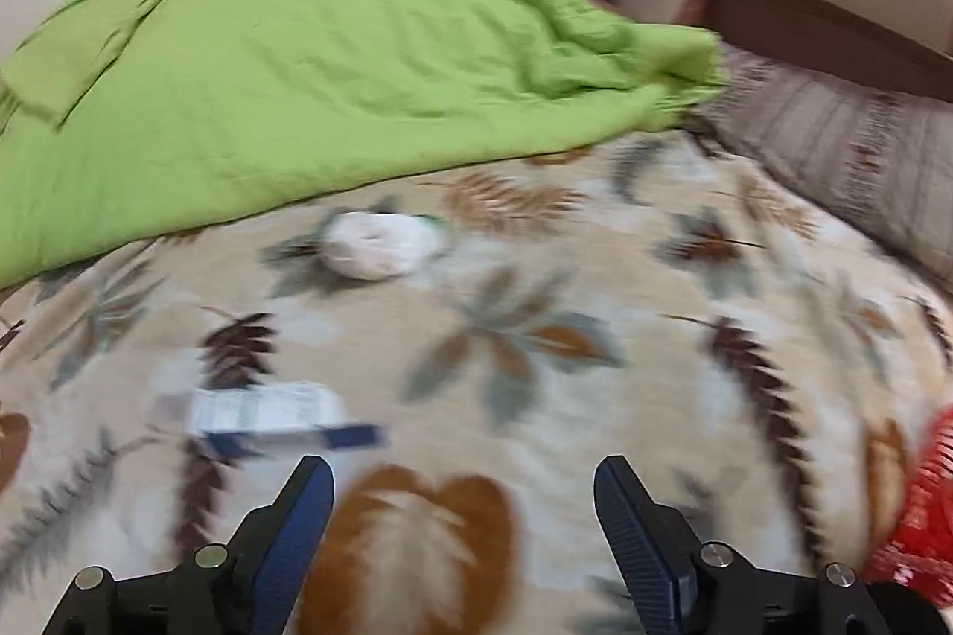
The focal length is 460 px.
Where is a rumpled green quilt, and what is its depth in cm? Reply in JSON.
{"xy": [289, 70], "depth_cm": 45.8}
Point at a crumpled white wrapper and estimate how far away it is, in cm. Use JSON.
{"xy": [377, 242], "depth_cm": 34.5}
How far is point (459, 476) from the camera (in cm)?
25.0
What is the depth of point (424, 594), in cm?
20.1
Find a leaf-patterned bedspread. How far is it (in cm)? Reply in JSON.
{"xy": [542, 324], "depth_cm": 33.5}
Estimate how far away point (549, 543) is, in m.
0.219
